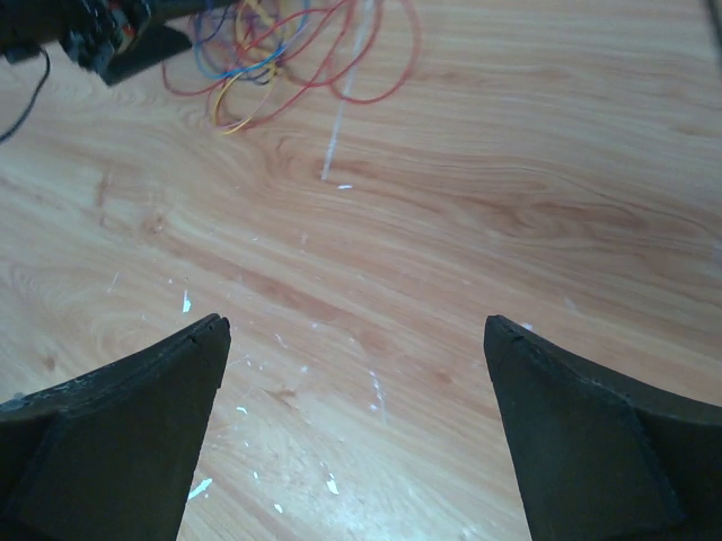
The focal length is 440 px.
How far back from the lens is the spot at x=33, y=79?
517 millimeters, roughly.
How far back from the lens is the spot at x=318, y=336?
295 millimeters, roughly.
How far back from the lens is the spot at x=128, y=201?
404 millimeters, roughly.
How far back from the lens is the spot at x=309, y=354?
295 millimeters, roughly.
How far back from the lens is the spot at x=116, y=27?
277 millimeters, roughly.
